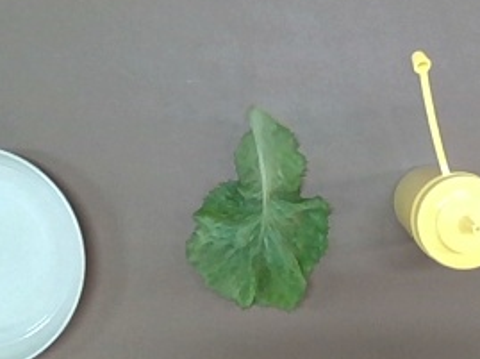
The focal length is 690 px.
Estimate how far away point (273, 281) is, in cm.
59.8
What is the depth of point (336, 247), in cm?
61.3
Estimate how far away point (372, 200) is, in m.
0.611
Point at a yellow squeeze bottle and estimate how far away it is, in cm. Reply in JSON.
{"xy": [457, 217], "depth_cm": 43.8}
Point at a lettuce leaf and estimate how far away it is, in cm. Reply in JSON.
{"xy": [259, 240], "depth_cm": 59.4}
